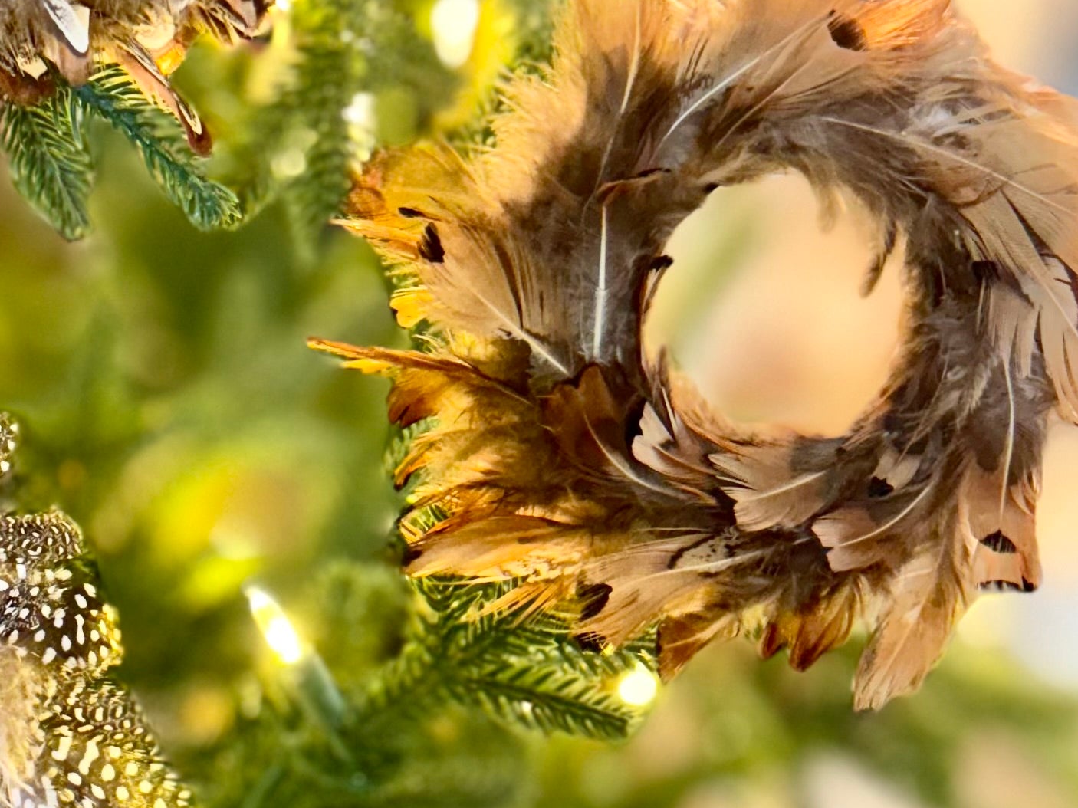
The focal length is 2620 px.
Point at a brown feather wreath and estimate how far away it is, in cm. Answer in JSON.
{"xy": [590, 261], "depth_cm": 36.5}
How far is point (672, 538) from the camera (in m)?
0.362
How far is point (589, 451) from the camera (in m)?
0.360
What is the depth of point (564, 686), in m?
0.415
